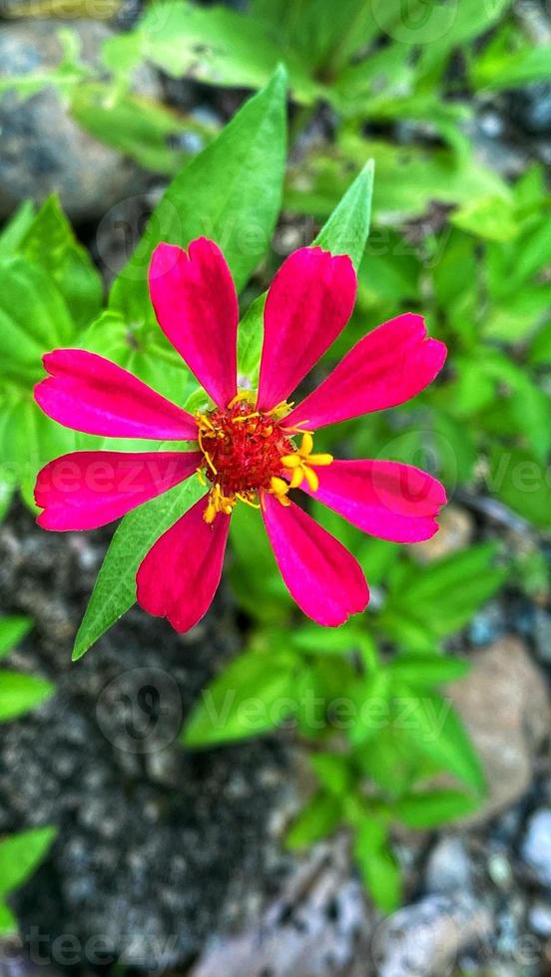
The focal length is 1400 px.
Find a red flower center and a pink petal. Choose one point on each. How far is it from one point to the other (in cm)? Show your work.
Red flower center: at (242, 448), depth ≈ 20.9 cm
Pink petal: at (199, 311), depth ≈ 19.6 cm
Offset in the image plane ≈ 2.0 cm
Depth offset = 20.9 - 19.6 = 1.3 cm
Total distance = sqrt(offset in the image plane^2 + depth offset^2) = sqrt(2.0^2 + 1.3^2) = 2.4 cm
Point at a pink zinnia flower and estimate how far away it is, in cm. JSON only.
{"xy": [245, 433], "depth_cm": 21.1}
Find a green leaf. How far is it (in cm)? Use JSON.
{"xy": [220, 199], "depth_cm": 22.5}
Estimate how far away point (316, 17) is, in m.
0.33
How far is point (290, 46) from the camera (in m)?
0.33
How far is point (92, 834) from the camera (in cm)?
32.5
